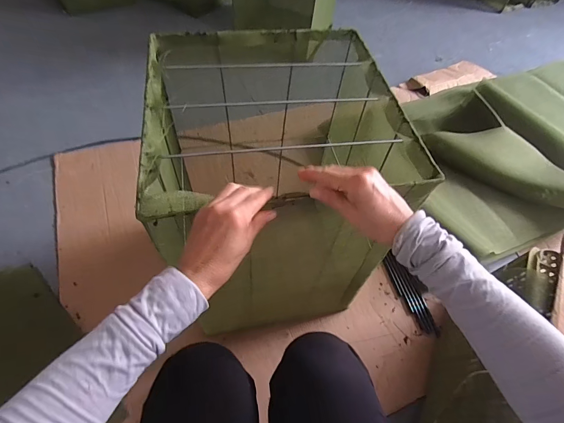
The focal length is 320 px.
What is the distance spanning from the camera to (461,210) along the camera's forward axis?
102.4 centimetres

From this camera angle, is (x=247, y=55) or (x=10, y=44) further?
(x=10, y=44)

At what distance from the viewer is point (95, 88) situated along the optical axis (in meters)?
1.260

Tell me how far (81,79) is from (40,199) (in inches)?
22.84

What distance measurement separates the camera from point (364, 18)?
1.920 meters

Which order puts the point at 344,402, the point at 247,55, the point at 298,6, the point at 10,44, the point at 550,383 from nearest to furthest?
the point at 550,383, the point at 344,402, the point at 247,55, the point at 298,6, the point at 10,44

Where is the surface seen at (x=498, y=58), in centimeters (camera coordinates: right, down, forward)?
(118.4, -83.9, 173.0)

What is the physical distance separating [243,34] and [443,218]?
2.531 feet

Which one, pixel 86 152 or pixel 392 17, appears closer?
pixel 86 152

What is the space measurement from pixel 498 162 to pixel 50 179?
152.9cm

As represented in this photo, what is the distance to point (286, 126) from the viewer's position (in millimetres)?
1258

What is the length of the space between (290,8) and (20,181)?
1258 mm

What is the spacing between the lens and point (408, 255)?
32.4 centimetres

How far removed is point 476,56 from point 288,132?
1261 mm

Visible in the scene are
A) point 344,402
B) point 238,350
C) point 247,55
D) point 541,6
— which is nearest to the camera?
point 344,402

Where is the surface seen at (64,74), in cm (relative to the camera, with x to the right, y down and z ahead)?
(-92.1, -58.3, 136.4)

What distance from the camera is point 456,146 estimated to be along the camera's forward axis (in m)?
1.137

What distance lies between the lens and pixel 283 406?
43.0cm

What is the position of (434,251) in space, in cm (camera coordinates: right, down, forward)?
(15.2, 4.0, 31.4)

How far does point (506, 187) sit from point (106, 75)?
62.24 inches

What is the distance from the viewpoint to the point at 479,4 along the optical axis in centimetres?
202.6

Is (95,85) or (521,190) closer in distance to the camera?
(521,190)

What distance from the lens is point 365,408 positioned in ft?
1.355
